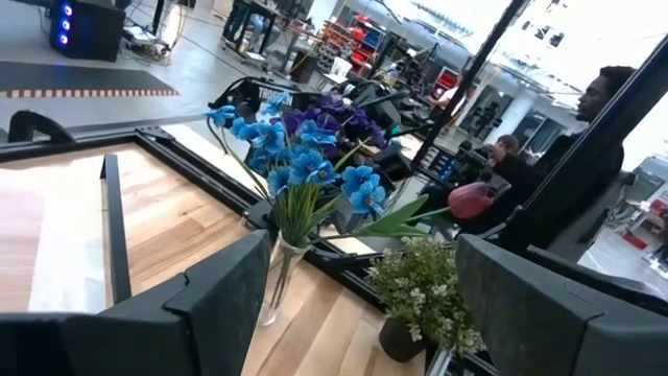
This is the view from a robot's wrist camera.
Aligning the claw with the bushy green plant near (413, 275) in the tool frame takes 0.102 meters right and 0.229 meters down.
